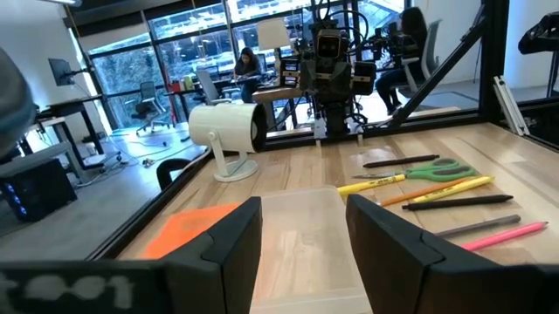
Where would you grab the pink highlighter at 534,227, its right or left side, to pull it out toward the nearest side edge of the image?
1: right
2: left
1
If this photo were mirrored left to right, would the pink highlighter at 534,227 end up on the right half?
1: yes
2: no
2
